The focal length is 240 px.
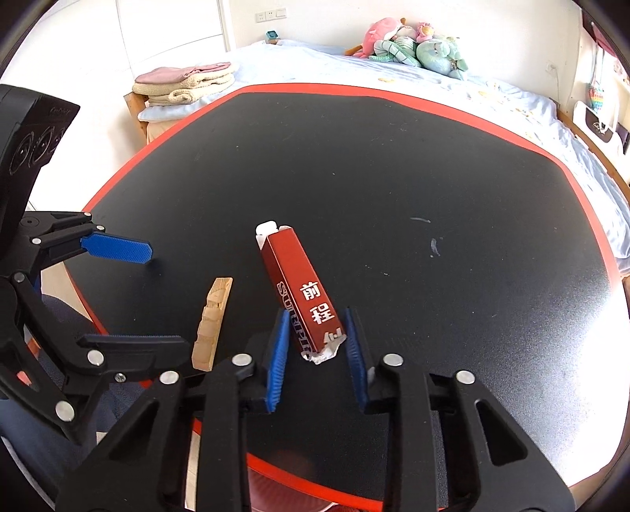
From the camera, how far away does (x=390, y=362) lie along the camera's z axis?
0.075 meters

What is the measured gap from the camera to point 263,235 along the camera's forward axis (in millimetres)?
152

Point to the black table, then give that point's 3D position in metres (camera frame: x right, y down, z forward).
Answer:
(433,166), at (0.120, -0.090, 0.212)

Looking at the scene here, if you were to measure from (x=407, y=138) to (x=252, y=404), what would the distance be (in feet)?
0.955

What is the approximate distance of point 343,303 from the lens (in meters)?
0.135

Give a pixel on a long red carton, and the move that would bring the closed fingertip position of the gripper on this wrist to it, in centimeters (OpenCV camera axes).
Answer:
(300, 294), offset (-0.8, -1.7, -0.7)

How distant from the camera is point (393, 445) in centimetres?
4.4

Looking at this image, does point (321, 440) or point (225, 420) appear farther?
point (321, 440)

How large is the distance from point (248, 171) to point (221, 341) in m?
0.160

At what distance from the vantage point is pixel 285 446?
91mm

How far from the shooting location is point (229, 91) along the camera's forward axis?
63.3 cm

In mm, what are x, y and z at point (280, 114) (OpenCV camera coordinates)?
(-48, -202, 305)

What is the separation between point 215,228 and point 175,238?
37mm

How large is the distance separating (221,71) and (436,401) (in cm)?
92.7

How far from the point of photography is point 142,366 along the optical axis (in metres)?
0.075

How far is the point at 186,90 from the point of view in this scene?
55.5cm

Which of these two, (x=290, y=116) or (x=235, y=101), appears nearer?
(x=290, y=116)

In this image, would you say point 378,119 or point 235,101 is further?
point 235,101

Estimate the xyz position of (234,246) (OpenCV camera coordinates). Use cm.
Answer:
(-5.7, -0.7, 16.6)
